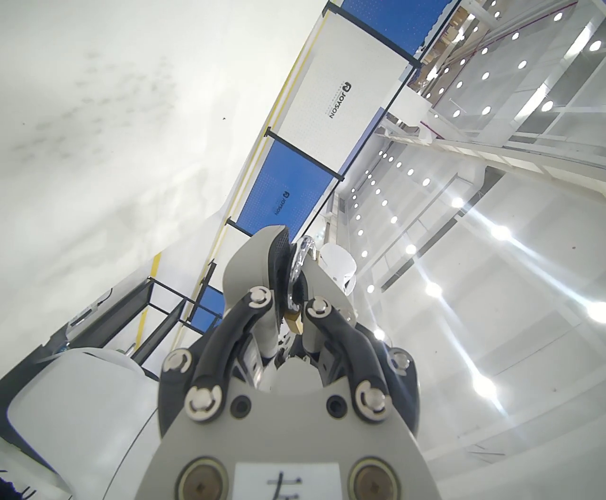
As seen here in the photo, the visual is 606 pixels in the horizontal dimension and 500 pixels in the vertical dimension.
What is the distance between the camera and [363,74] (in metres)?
2.350

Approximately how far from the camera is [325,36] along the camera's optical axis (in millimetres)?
2244

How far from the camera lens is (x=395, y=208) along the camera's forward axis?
10.726 m

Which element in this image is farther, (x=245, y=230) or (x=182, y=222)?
(x=245, y=230)

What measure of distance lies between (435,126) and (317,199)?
9.262 meters

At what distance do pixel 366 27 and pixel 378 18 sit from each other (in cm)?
13.5

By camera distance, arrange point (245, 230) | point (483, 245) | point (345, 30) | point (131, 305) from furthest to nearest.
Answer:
point (483, 245) → point (245, 230) → point (345, 30) → point (131, 305)

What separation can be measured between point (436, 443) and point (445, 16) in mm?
9882

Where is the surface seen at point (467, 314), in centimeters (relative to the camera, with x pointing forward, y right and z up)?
(720.8, 563.4, -211.0)

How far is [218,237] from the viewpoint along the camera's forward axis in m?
3.816

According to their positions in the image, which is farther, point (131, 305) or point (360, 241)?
point (360, 241)

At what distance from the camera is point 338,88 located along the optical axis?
2.467m

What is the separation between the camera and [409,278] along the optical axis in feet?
29.798

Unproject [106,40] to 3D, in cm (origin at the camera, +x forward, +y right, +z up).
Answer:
(13.2, -12.3, 13.7)

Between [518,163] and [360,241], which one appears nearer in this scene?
[518,163]

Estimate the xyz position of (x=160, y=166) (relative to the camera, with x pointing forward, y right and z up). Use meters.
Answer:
(0.274, -0.166, 0.103)

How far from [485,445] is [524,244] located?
5862 mm

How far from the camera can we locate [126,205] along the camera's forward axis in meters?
0.259

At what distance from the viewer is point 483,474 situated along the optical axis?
5.376m

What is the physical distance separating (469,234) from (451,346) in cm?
398.3

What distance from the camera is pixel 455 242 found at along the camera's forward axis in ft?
27.251

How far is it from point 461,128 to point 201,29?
12018 mm

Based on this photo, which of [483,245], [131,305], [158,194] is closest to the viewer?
[158,194]
